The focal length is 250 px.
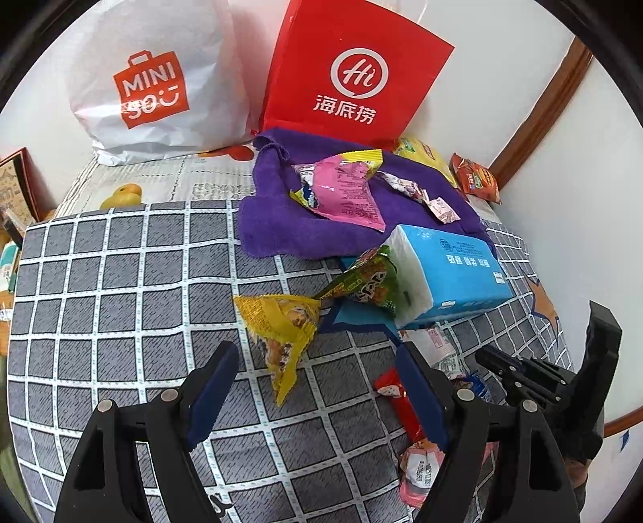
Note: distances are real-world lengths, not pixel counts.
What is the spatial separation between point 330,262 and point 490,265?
0.186 meters

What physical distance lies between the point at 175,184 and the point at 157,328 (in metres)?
0.178

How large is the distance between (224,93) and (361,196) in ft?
0.717

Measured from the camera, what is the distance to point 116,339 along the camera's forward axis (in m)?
0.137

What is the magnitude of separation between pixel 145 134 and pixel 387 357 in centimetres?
37.5

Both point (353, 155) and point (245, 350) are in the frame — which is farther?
point (353, 155)

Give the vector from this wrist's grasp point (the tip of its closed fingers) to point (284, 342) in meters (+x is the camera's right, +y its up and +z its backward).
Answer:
(-0.018, 0.000, -0.002)

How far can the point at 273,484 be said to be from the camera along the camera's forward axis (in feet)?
0.387

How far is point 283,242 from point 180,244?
96mm

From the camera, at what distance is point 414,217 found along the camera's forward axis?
328mm

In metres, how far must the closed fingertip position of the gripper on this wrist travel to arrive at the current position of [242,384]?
0.070

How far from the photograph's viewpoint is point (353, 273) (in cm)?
18.2

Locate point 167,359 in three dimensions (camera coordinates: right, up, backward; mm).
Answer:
(-108, -57, -147)

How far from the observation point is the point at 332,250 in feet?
0.721

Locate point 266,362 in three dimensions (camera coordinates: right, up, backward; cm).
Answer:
(-3.1, -5.1, -14.4)

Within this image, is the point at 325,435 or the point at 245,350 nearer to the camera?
the point at 325,435

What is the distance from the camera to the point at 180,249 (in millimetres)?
196

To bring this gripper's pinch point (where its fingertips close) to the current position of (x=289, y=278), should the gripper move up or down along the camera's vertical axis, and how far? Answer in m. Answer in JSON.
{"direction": "up", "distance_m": 0.036}

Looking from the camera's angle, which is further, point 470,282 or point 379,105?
point 379,105

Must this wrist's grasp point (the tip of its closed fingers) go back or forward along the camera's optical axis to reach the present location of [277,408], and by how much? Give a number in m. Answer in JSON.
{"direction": "forward", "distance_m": 0.023}

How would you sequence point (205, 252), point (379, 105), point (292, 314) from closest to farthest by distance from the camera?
1. point (292, 314)
2. point (205, 252)
3. point (379, 105)

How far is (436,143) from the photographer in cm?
49.2

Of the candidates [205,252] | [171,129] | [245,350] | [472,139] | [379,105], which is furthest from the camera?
[472,139]

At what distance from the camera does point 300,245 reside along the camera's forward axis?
21.2 centimetres

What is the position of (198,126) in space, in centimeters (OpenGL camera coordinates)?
(-15.1, 19.5, -24.5)

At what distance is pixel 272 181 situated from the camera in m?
0.231
